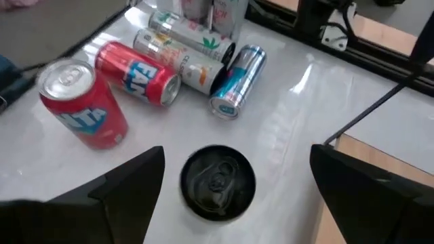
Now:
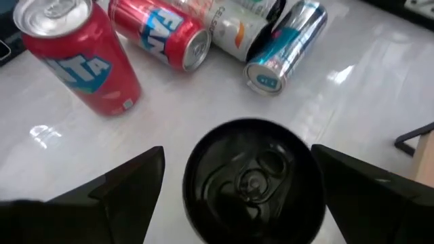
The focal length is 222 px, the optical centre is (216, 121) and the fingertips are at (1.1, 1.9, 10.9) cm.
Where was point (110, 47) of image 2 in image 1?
[106, 99]
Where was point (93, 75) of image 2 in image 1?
[95, 121]
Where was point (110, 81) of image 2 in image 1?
[106, 123]
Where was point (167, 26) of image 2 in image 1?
[146, 74]
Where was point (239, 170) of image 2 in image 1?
[209, 174]
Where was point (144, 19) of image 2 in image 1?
[126, 70]
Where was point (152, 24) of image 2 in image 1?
[134, 73]
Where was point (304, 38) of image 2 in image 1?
[250, 74]
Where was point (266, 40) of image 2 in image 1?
[223, 77]
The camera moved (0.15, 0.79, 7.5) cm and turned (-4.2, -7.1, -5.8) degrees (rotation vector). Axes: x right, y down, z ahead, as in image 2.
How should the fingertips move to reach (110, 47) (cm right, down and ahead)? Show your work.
In image 1: (106, 99)
Lens distortion: small
Corrected for the turn = (106, 99) rotated by (4.2, 7.1, 5.8) degrees = (141, 75)
Shift in x = 141 - 110 = 31 px
Pixels from centre = 141 - 216 = -75 px
Depth = (focal length * move right - pixels from centre * move ahead) / shift = (222 * 0.15 - (-75) * 7.5) / 31 = (33.3 - (-562.5)) / 31 = 595.8 / 31 = 19.2 cm
Right of the camera ~ -9.3 cm
Down from the camera ~ -6.5 cm
Offset = (right, down, depth) - fingertips = (-9.3, -6.5, 19.2) - (1.1, 1.9, 10.9) = (-10.4, -8.4, 8.3) cm
Between the fingers? no
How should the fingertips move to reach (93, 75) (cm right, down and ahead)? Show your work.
In image 1: (95, 121)
Lens distortion: small
Corrected for the turn = (95, 121) rotated by (4.2, 7.1, 5.8) degrees = (129, 95)
Shift in x = 129 - 93 = 36 px
Pixels from centre = 129 - 216 = -87 px
Depth = (focal length * move right - pixels from centre * move ahead) / shift = (222 * 0.15 - (-87) * 7.5) / 36 = (33.3 - (-652.5)) / 36 = 685.8 / 36 = 19.0 cm
Right of the camera ~ -10.7 cm
Down from the camera ~ -4.0 cm
Offset = (right, down, depth) - fingertips = (-10.7, -4.0, 19.0) - (1.1, 1.9, 10.9) = (-11.8, -5.9, 8.1) cm
Between the fingers? no
